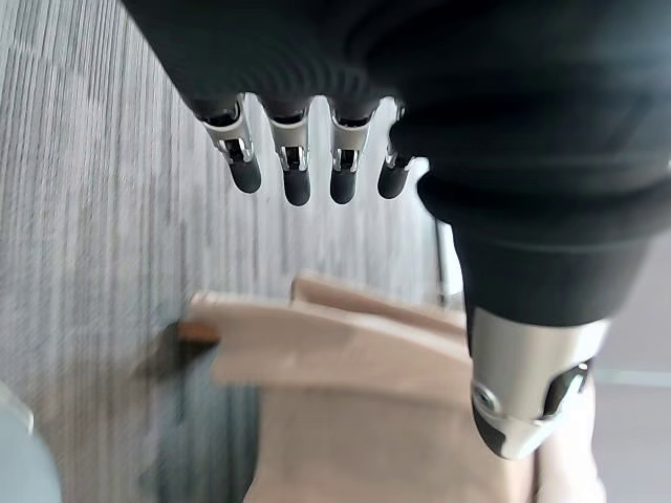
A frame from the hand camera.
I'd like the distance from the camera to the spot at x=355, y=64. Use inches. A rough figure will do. 3in or so.
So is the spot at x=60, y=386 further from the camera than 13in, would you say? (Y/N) Y
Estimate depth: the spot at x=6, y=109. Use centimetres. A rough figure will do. I'd estimate 41cm.
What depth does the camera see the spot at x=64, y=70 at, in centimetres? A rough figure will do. Close to 47cm.
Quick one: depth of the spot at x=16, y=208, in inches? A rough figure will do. Looks like 16in.
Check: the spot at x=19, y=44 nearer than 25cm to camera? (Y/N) N
